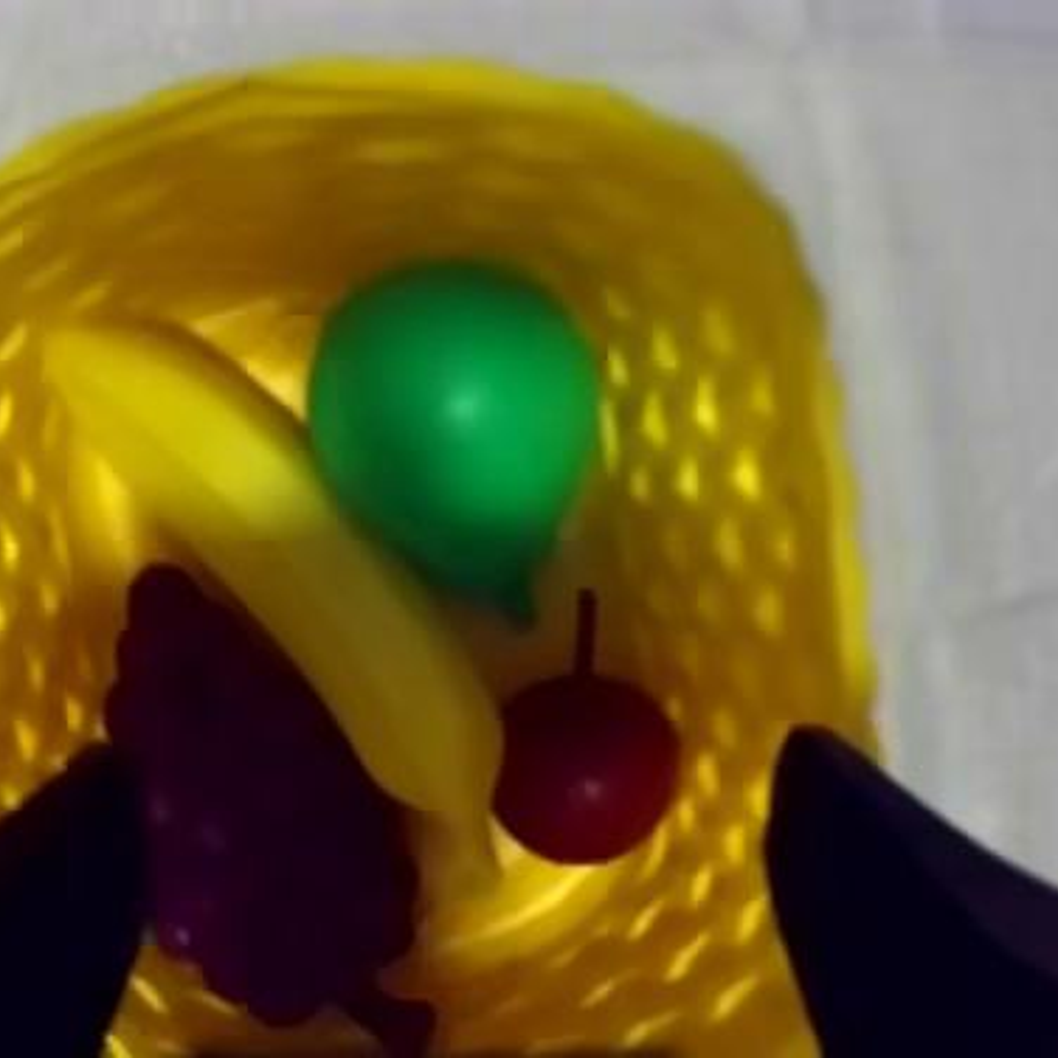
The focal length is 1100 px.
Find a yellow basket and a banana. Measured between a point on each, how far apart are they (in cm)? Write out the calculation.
Yellow basket: at (769, 507), depth ≈ 21.3 cm
Banana: at (271, 564), depth ≈ 23.3 cm
Offset across the image ≈ 10.3 cm
Depth offset = 23.3 − 21.3 = 2.0 cm
Total distance = √(offset across the image² + depth offset²) = √(10.3² + 2.0²) = 10.5 cm
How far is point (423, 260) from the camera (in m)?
0.234
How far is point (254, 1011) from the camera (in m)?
0.227
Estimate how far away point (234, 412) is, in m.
0.232
